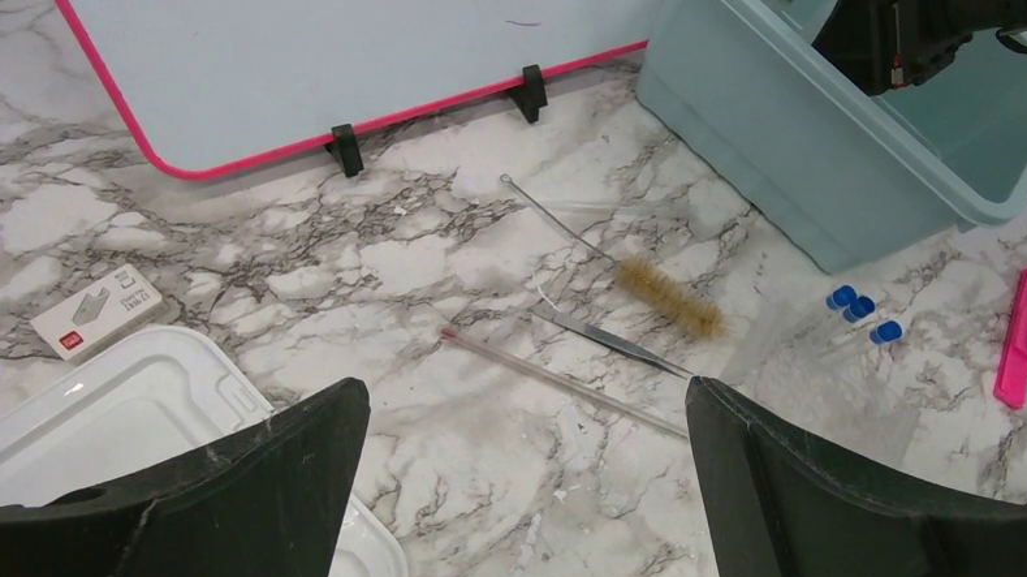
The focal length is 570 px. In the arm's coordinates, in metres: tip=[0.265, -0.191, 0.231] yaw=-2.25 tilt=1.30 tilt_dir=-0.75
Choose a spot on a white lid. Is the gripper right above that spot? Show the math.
White lid: pixel (159, 396)
Spot straight below the gripper: (449, 491)
Error right in the image: about -0.162 m
Error up in the image: about 0.044 m
Image right, in the arm's axes = (cos(yaw), sin(yaw)) = (cos(-2.25), sin(-2.25)) = (-0.628, -0.778)
Image up, in the arm's axes = (-sin(yaw), cos(yaw)) = (0.778, -0.628)
Move = error right * image right + error up * image up = -0.162 * (-0.628, -0.778) + 0.044 * (0.778, -0.628) = (0.136, 0.098) m
Target = tip + move = (0.265, -0.191) + (0.136, 0.098) = (0.401, -0.093) m
Length of the move = sqrt(0.136^2 + 0.098^2) = 0.168 m
Lined up (within 0.02 m)? 0.168 >= 0.02, so no
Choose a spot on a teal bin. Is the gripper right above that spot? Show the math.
Teal bin: pixel (867, 172)
Spot straight below the gripper: (449, 491)
Error right in the image: about 0.255 m
Error up in the image: about 0.201 m
Image right, in the arm's axes = (cos(yaw), sin(yaw)) = (cos(-2.25), sin(-2.25)) = (-0.628, -0.778)
Image up, in the arm's axes = (-sin(yaw), cos(yaw)) = (0.778, -0.628)
Move = error right * image right + error up * image up = 0.255 * (-0.628, -0.778) + 0.201 * (0.778, -0.628) = (-0.004, -0.325) m
Target = tip + move = (0.265, -0.191) + (-0.004, -0.325) = (0.261, -0.516) m
Length of the move = sqrt((-0.004)^2 + (-0.325)^2) = 0.325 m
Lined up (within 0.02 m)? 0.325 >= 0.02, so no
